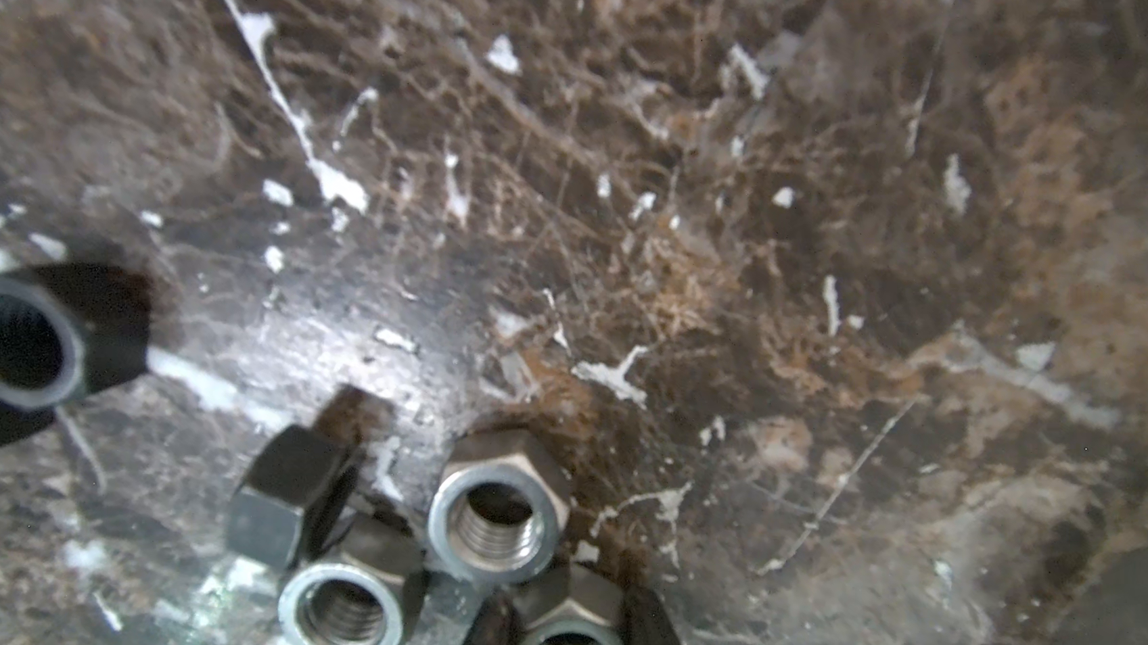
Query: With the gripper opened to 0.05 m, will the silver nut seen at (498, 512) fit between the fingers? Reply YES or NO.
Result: YES
